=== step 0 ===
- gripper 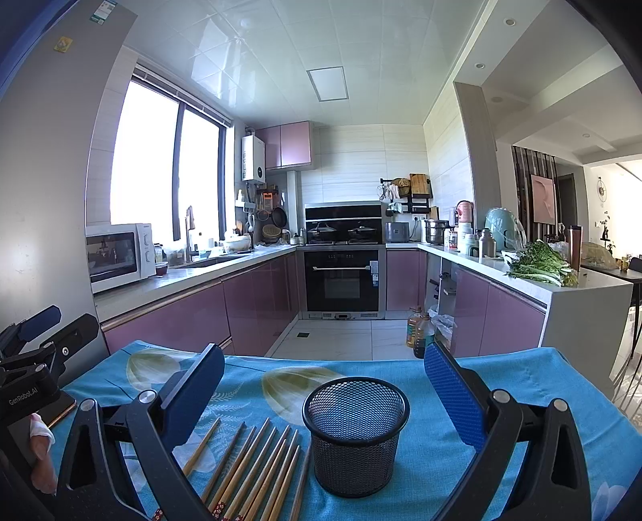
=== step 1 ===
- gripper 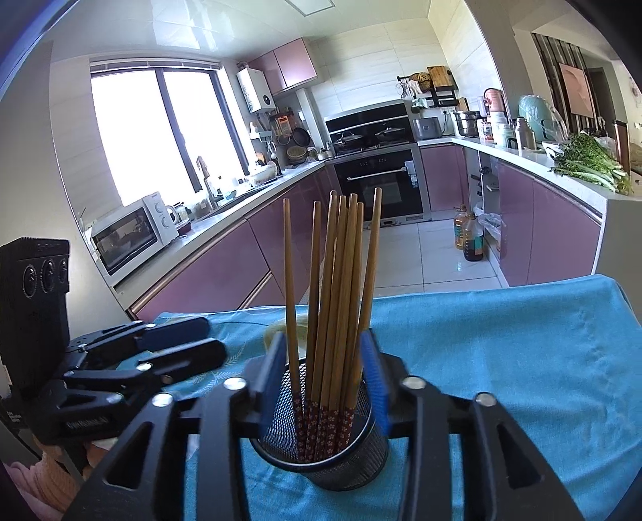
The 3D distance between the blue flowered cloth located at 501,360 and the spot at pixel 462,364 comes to 0.05 m.
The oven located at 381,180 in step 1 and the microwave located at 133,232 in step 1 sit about 2.04 m from each other.
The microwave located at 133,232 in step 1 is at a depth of 0.76 m.
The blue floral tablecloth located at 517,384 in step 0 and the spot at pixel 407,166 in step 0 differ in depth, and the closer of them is the blue floral tablecloth located at 517,384 in step 0.
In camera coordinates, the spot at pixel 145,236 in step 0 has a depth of 0.85 m.
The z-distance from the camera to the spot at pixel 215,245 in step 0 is 2.09 m.
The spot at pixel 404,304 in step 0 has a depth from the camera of 2.43 m.
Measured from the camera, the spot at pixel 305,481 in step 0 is 0.18 m away.
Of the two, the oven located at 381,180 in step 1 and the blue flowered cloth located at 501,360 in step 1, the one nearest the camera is the blue flowered cloth.
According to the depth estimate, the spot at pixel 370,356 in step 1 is 0.10 m from the camera.
